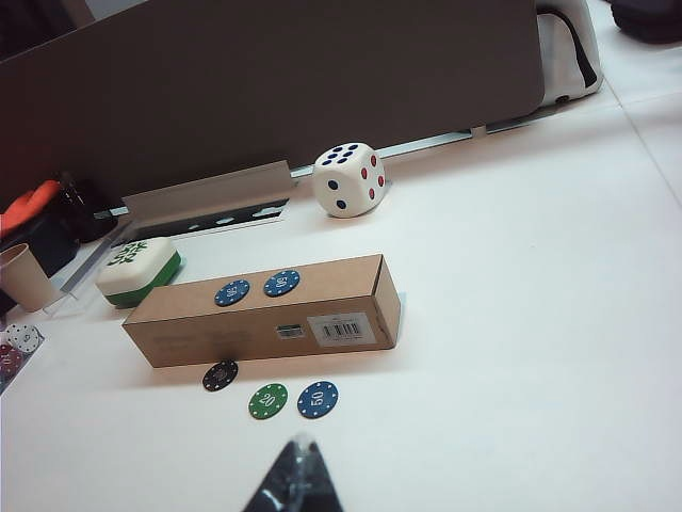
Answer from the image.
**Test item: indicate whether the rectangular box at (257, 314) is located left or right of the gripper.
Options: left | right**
left

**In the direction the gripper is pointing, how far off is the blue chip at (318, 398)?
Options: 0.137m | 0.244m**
0.244m

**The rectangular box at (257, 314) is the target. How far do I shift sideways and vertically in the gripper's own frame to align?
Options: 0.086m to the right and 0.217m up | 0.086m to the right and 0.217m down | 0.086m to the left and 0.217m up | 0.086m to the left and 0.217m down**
0.086m to the left and 0.217m down

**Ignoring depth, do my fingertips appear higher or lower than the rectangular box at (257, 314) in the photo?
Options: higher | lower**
lower

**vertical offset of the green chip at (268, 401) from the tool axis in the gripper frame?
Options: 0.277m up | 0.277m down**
0.277m down

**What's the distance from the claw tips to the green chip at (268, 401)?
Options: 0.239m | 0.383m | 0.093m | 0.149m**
0.383m

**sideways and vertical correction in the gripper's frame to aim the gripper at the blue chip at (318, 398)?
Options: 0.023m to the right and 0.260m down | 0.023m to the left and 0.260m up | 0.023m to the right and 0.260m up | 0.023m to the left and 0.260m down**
0.023m to the left and 0.260m down

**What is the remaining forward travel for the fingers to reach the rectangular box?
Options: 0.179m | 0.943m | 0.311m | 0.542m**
0.311m

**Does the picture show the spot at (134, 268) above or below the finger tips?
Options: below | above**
above

